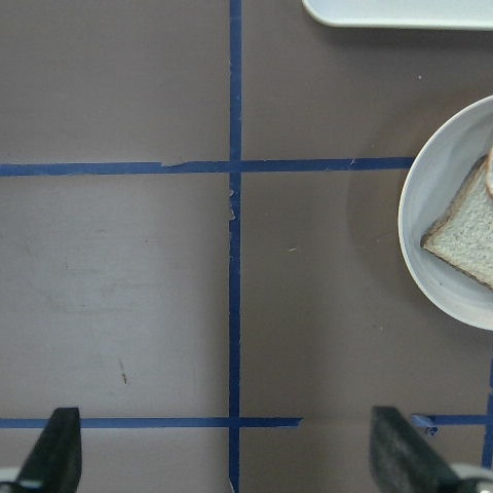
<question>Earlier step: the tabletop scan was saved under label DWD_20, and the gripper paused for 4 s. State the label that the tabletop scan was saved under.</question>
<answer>The tabletop scan was saved under the label DWD_20.</answer>
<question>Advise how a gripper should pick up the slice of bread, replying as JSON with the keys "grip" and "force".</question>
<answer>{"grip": "pinch it across its thin side near the crust", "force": "very light, so it isn't squashed or torn"}</answer>
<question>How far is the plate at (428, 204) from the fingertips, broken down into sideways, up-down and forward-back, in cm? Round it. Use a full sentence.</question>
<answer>The gripper-frame move from the fingertips to the plate at (428, 204) is 20cm right, 7cm up and 26cm forward.</answer>
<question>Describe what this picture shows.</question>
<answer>A gripper's two dark fingers are above a brown-grey surface marked with a grid of blue tape, with bread in a round white dish at the right and part of another white item at the top.</answer>
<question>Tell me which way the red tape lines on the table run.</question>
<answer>The tape is blue; it forms a grid.</answer>
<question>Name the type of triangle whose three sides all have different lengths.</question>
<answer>It is called a scalene triangle.</answer>
